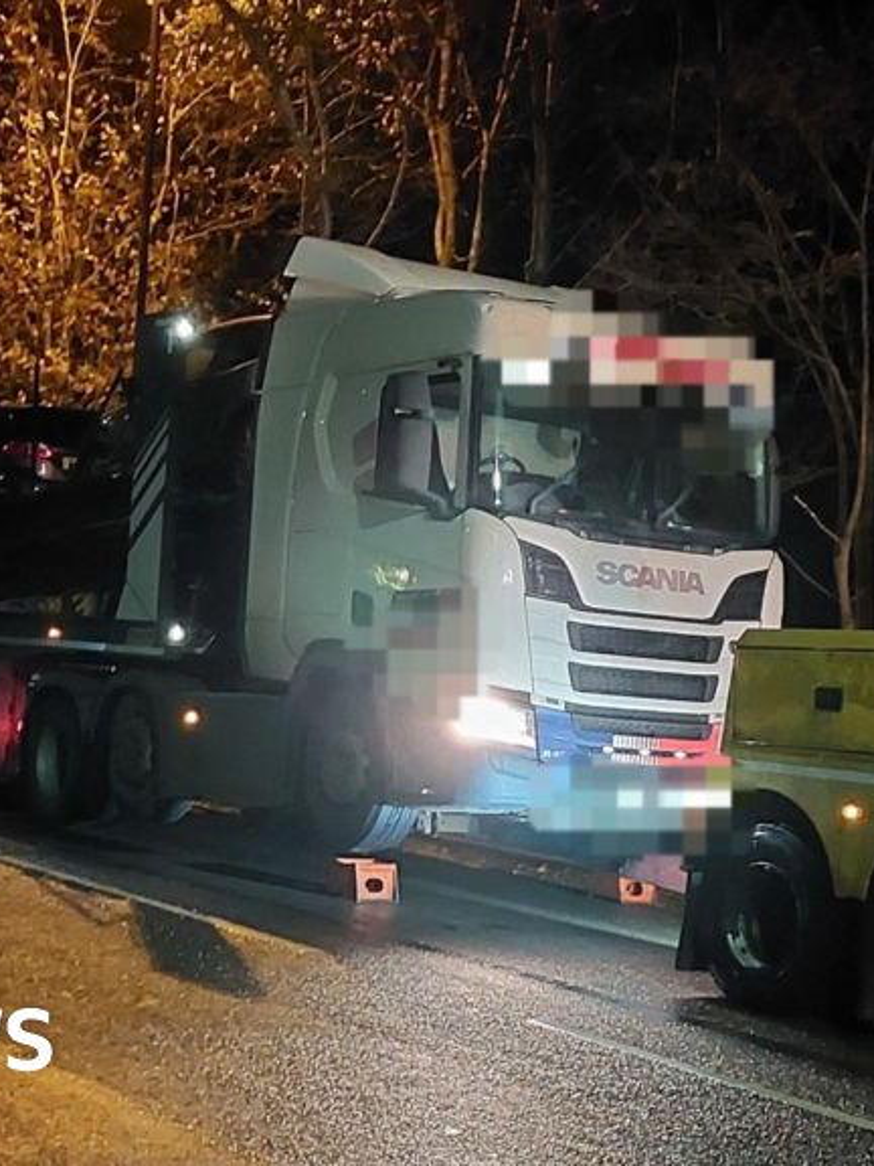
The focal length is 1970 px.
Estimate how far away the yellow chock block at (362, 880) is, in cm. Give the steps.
Edges: (334, 864), (398, 864)
Real span ≈ 36.1 cm
Span in the image = 398 - 334 = 64 px
Depth = focal length * real span / span in the image = 1970 * 36.1 / 64 = 1111.2 cm
